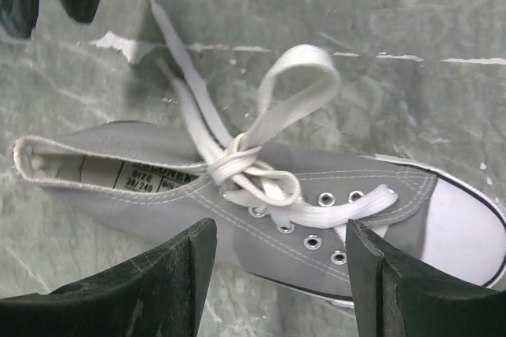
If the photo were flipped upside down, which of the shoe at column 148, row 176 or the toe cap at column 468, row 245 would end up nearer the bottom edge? the shoe
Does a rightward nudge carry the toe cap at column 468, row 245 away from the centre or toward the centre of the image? away from the centre
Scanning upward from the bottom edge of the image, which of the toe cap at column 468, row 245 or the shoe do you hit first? the toe cap
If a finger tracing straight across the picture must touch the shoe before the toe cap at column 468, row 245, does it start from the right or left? left
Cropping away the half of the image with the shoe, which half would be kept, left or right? right
